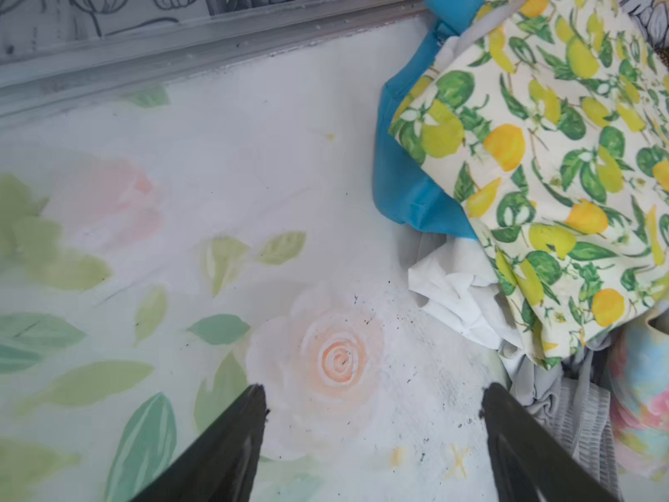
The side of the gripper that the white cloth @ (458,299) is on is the right.
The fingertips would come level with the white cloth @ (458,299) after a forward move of 0.095 metres.
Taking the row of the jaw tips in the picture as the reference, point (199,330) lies above it.
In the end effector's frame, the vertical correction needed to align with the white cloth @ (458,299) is 0.033 metres down.
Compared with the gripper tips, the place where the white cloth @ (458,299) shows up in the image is higher.
